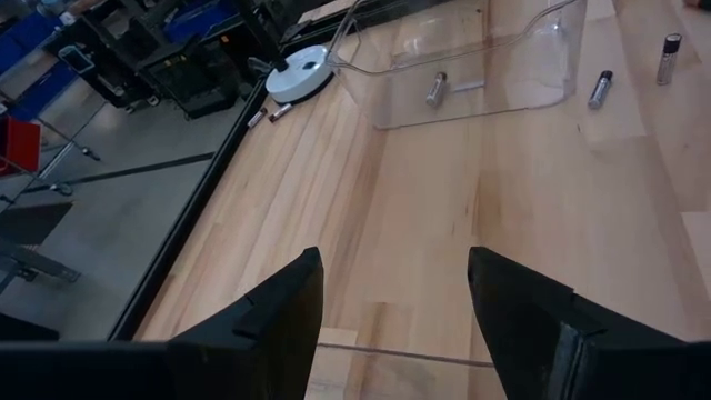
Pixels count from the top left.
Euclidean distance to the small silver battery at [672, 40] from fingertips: 34.1cm
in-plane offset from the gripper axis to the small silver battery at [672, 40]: right by 24.5cm / up by 8.1cm
